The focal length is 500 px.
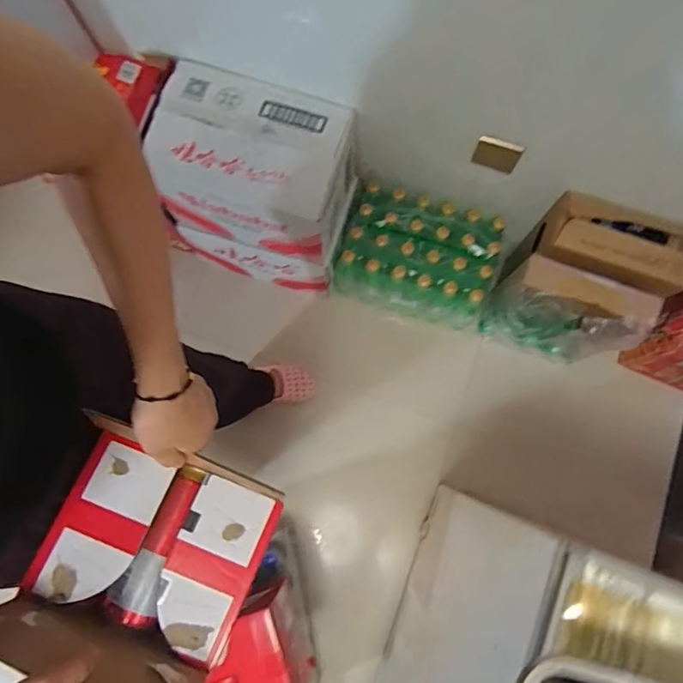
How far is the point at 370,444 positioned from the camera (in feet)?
4.374

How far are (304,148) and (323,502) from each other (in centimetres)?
86.5

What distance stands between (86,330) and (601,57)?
871mm

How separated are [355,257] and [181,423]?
31.81 inches

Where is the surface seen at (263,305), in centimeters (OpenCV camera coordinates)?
(-21.4, -9.8, 138.2)

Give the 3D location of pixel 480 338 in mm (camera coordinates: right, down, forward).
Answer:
(379, -8, 1376)

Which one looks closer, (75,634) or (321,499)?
(75,634)

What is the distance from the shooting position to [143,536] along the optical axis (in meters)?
0.500

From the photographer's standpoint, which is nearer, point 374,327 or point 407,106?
point 407,106

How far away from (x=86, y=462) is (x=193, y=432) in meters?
0.155

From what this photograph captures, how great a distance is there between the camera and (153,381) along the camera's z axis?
404 mm

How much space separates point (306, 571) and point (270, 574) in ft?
0.750

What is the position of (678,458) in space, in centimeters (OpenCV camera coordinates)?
(89.1, 31.0, 133.0)

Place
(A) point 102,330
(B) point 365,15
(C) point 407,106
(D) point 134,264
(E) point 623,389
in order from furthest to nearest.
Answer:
(E) point 623,389 > (C) point 407,106 > (B) point 365,15 > (A) point 102,330 > (D) point 134,264

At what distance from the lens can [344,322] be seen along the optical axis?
1.403 m

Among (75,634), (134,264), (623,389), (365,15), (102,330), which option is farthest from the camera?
(623,389)

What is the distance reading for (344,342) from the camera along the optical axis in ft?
4.637

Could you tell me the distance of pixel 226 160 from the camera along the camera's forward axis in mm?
947

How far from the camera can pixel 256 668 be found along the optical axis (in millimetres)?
815

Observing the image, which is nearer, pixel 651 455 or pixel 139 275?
pixel 139 275

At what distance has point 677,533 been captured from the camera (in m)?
1.300

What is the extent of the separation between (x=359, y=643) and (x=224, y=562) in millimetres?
879

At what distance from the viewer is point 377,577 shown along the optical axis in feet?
4.179
